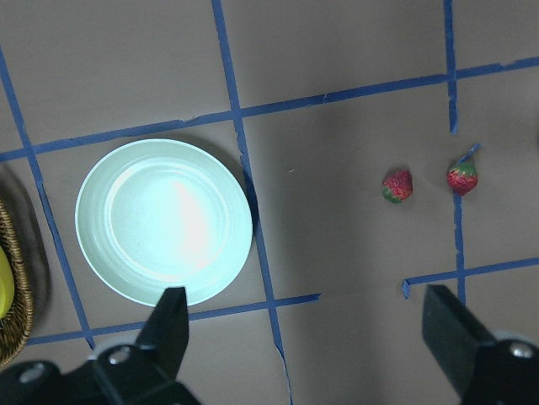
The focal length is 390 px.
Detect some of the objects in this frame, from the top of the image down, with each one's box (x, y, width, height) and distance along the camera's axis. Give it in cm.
1. white plate: [75, 139, 178, 166], 45.7 cm
2. red strawberry: [447, 163, 31, 34], 43.1 cm
3. red strawberry: [382, 170, 31, 33], 43.0 cm
4. brown wicker basket: [0, 198, 34, 169], 46.6 cm
5. yellow fruit: [0, 248, 14, 70], 44.2 cm

